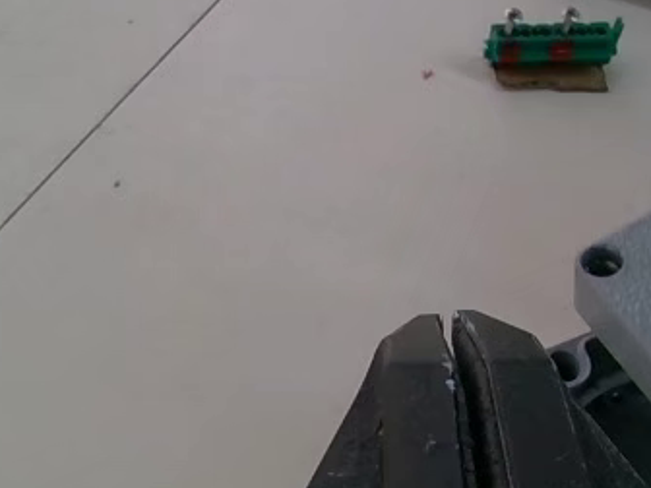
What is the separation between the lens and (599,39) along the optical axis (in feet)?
0.786

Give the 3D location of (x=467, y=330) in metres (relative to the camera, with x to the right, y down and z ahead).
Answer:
(0.016, 0.010, 0.085)

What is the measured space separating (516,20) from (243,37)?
9.1cm

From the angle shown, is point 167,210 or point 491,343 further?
point 167,210

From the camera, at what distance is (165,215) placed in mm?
220

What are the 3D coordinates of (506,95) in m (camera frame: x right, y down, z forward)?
(0.059, -0.048, 0.245)

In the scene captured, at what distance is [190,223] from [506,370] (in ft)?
0.508

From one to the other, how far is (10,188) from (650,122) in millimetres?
197

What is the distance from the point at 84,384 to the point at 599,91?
0.591 ft

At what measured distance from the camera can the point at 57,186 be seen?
22.9cm

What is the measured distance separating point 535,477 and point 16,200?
0.199 metres

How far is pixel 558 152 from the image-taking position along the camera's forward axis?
0.232 meters

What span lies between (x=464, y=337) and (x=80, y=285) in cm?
14.9

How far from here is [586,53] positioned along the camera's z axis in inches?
9.56

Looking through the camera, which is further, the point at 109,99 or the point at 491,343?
the point at 109,99

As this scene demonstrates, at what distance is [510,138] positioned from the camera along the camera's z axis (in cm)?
23.5

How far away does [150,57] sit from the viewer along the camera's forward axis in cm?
25.9

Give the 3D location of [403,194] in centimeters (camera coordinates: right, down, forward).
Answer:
(2.3, -1.4, 22.2)

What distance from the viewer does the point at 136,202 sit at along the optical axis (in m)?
0.224

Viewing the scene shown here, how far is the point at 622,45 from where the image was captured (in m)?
0.257
